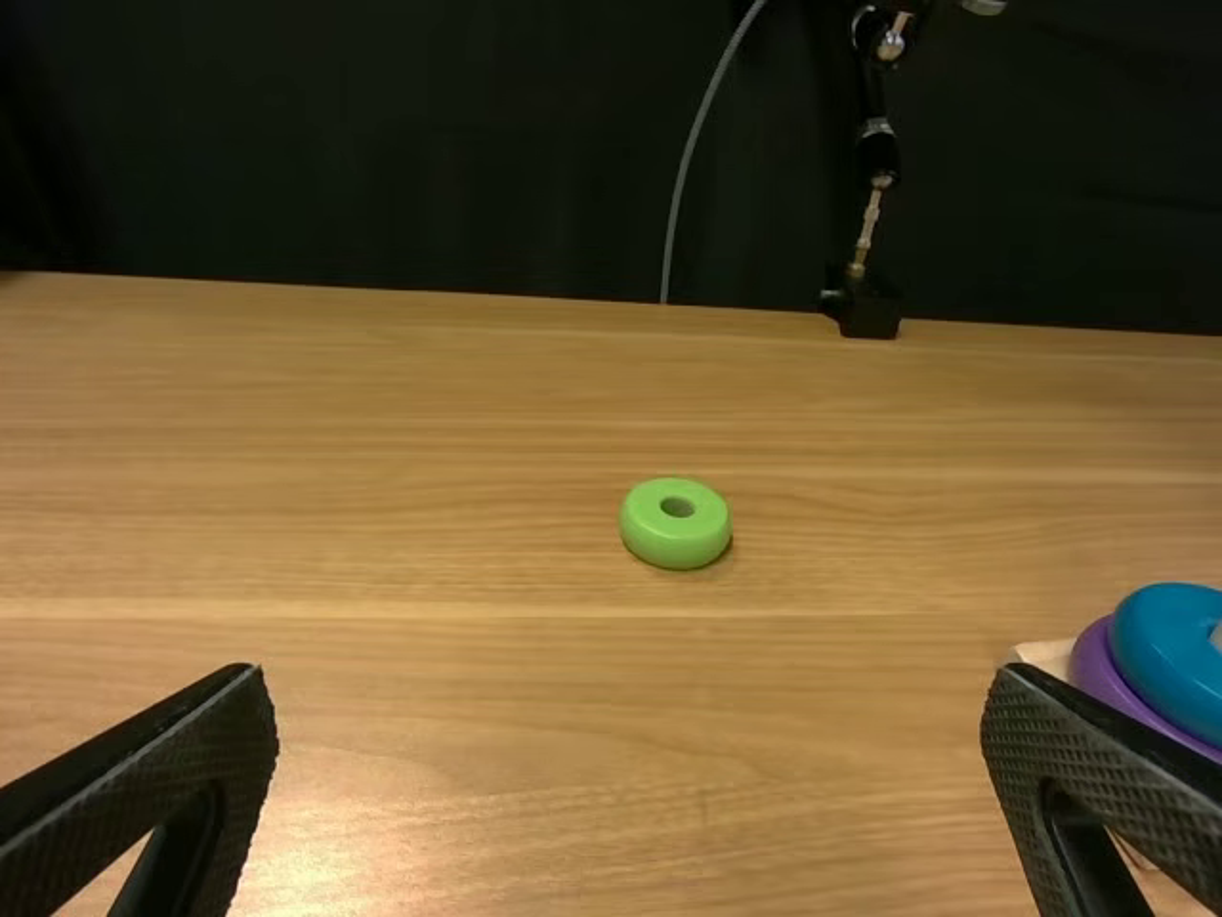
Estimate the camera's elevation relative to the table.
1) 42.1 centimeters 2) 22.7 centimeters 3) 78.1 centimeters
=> 2)
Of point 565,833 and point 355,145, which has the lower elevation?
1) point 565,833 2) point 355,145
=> 1)
